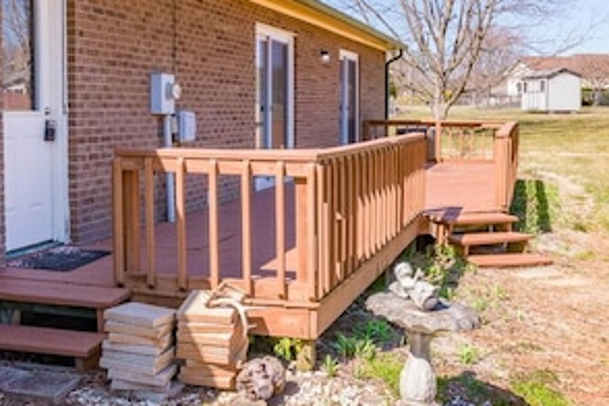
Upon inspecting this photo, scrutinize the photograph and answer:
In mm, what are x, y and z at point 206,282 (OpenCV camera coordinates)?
(-594, 472, 4593)

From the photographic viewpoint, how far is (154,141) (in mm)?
7150

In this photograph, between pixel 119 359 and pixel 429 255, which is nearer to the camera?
pixel 119 359

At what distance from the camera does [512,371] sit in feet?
16.1

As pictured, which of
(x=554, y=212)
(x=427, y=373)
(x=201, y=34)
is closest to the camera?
(x=427, y=373)

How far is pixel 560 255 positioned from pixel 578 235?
148cm

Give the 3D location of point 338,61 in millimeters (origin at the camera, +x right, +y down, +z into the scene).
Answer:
(630, -2650, 13954)

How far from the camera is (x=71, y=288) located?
15.2 feet

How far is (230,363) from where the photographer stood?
13.8ft

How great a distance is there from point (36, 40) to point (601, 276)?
583cm

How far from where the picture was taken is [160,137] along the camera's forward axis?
23.8 ft

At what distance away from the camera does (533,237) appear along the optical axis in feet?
31.2

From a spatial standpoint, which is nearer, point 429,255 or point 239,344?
point 239,344

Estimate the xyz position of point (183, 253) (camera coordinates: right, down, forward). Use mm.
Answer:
(-728, 297, 4561)

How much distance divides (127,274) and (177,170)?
740mm

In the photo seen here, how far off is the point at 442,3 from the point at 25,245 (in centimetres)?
1453

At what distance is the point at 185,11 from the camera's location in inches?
298

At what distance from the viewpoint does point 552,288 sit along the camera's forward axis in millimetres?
7201

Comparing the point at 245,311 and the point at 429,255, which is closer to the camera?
the point at 245,311

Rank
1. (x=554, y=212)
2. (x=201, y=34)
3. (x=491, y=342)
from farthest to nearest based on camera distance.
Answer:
(x=554, y=212) > (x=201, y=34) > (x=491, y=342)

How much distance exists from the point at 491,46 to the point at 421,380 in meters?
16.8

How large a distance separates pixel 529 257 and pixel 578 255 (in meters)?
0.93

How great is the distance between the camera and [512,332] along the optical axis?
5.76 meters
